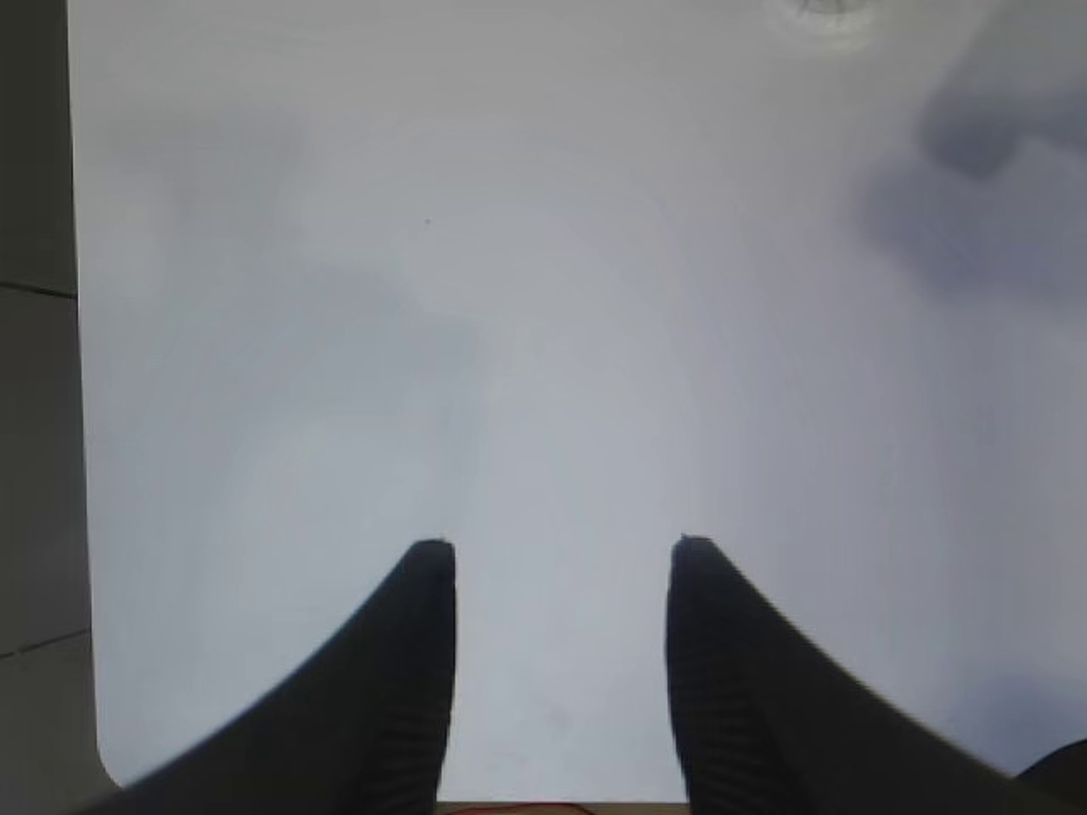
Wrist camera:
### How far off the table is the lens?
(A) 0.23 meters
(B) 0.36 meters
(B) 0.36 meters

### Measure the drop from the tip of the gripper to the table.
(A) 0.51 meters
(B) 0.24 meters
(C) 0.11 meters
(B) 0.24 meters

